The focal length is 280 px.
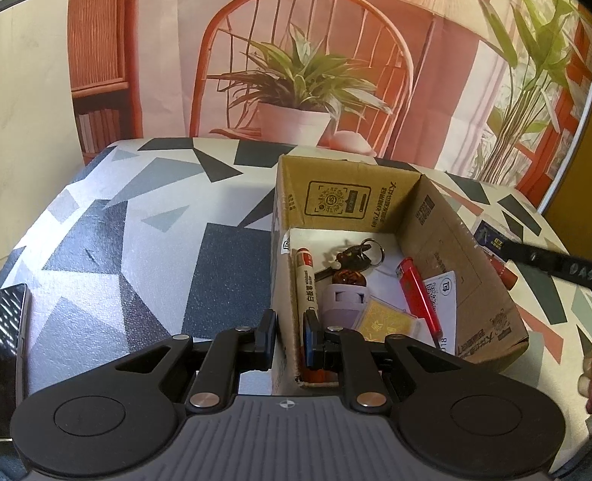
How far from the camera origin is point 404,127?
1.664ft

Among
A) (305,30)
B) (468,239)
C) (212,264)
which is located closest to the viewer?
(468,239)

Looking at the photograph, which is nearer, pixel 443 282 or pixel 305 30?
pixel 443 282

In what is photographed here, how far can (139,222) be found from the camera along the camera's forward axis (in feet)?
0.990

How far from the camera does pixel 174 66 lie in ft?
1.359

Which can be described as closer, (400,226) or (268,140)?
(400,226)

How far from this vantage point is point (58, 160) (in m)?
0.606

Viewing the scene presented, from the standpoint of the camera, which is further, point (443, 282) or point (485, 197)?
point (485, 197)

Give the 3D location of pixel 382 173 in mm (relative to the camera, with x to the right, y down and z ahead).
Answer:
(93, -72, 291)

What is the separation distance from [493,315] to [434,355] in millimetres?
147

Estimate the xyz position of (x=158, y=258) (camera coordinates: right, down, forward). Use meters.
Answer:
(-0.141, 0.018, 0.265)

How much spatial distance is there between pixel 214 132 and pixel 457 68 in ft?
1.628

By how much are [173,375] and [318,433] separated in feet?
0.149

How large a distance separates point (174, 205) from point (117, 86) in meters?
0.345

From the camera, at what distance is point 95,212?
30.3cm

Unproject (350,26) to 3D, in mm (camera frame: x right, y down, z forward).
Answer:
(96, -367, 376)

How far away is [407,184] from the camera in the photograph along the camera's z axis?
0.984ft

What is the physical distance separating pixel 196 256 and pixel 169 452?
25.1cm

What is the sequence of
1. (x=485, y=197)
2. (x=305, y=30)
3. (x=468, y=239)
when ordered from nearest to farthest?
(x=468, y=239) → (x=305, y=30) → (x=485, y=197)

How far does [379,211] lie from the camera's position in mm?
322

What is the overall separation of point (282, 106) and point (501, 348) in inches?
19.49

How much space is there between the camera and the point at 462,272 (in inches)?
8.56

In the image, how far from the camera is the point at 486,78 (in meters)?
0.404
